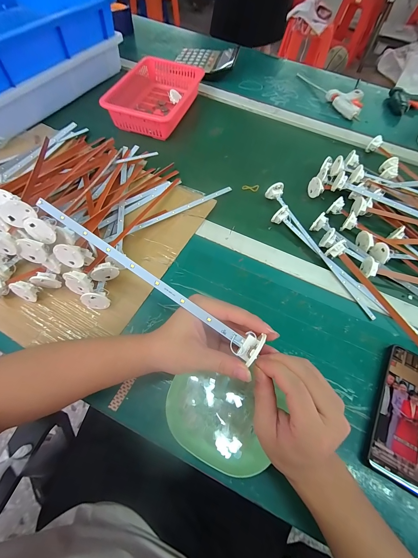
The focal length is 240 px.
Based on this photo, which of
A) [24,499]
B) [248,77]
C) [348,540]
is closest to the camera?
[348,540]

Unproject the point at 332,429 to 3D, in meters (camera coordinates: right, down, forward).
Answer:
(0.101, 0.122, 0.197)

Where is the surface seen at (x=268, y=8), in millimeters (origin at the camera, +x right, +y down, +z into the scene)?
(350, -1592, 1422)

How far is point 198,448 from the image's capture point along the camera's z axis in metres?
0.29

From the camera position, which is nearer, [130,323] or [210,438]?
[210,438]

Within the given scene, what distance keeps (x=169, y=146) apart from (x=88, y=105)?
0.27 meters

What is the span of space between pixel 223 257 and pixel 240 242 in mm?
45

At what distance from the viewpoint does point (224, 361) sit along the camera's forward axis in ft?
0.74

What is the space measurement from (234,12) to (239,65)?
1.15 m

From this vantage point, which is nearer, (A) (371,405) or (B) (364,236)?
(A) (371,405)

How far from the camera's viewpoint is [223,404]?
12.32 inches

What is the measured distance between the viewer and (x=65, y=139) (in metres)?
0.53

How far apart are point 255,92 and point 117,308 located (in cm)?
71.0

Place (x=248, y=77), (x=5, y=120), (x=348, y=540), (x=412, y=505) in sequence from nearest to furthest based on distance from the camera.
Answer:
(x=348, y=540), (x=412, y=505), (x=5, y=120), (x=248, y=77)

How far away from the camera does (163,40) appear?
31.24 inches

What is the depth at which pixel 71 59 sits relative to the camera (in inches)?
22.17

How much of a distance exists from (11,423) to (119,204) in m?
0.34

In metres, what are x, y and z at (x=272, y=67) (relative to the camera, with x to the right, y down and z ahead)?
(0.204, -0.674, 0.771)

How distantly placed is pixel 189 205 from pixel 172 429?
361mm

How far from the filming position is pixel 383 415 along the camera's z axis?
1.013 ft

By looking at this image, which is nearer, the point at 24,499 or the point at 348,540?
the point at 348,540

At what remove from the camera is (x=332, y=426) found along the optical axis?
0.20 m

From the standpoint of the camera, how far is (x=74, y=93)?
0.61 meters
